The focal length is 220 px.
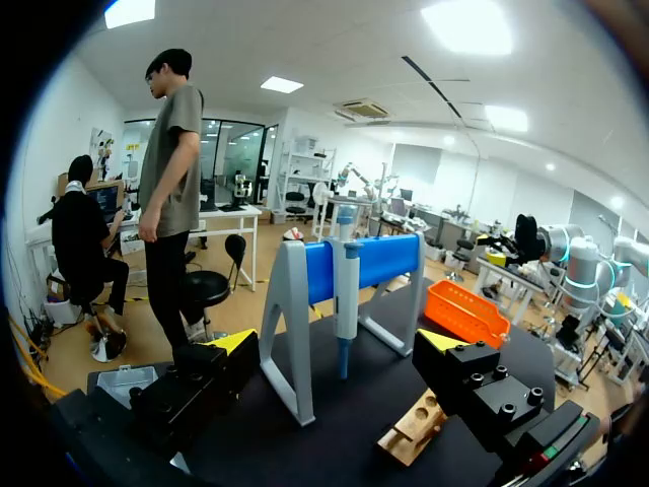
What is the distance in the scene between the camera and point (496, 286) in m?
2.16

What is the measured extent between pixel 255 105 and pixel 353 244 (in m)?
5.21

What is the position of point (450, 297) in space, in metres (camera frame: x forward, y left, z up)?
(0.664, -0.401, -0.152)

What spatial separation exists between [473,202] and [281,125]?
4.87 metres

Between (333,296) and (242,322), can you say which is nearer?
(333,296)

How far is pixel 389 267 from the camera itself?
1.114 feet

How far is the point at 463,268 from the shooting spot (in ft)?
11.57

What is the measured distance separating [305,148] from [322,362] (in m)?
4.67

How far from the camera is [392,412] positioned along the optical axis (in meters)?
0.30

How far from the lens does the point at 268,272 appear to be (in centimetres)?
228.3

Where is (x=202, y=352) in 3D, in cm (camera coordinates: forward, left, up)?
(6.6, 5.2, -3.9)

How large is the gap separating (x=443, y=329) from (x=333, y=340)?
339mm

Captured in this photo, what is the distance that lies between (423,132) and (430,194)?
6.134 ft

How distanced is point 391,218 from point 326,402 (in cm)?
202.0

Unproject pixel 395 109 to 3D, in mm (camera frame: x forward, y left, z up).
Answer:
(3166, -1100, 2643)

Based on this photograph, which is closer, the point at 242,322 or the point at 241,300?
the point at 242,322

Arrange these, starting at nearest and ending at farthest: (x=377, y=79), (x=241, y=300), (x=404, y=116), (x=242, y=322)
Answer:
(x=242, y=322) < (x=241, y=300) < (x=377, y=79) < (x=404, y=116)

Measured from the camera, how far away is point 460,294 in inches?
25.10

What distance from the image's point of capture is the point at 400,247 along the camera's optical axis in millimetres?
353

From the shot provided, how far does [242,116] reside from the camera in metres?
4.25

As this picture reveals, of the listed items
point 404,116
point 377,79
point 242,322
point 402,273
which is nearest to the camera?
point 402,273

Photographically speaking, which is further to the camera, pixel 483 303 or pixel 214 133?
pixel 214 133

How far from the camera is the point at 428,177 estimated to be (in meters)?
5.26
